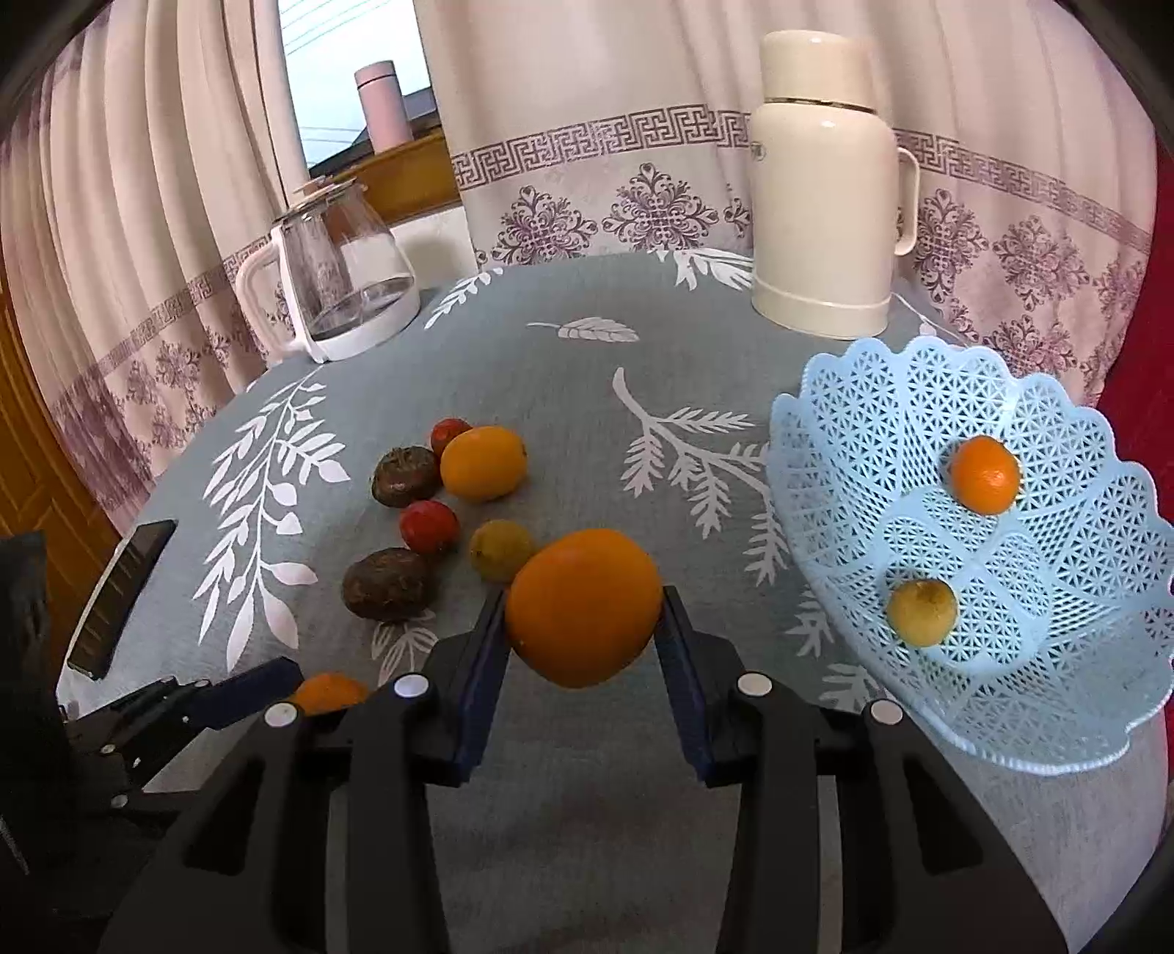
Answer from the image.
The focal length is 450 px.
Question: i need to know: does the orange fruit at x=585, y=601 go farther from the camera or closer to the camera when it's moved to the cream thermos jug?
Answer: farther

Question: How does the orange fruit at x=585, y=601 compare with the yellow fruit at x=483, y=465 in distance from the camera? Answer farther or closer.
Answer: closer

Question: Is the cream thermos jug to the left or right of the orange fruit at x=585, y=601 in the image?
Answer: right

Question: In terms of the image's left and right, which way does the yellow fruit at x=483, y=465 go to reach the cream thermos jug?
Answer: right

